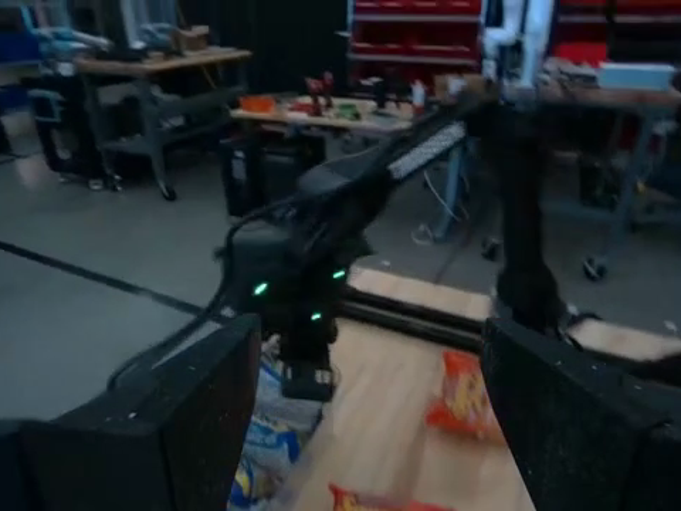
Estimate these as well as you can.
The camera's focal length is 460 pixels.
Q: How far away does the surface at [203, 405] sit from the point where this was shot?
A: 7.0 cm.
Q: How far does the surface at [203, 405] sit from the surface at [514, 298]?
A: 68.5 cm.
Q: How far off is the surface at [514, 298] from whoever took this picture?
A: 69.2 cm.
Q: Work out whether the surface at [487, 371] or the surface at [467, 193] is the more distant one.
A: The surface at [467, 193].
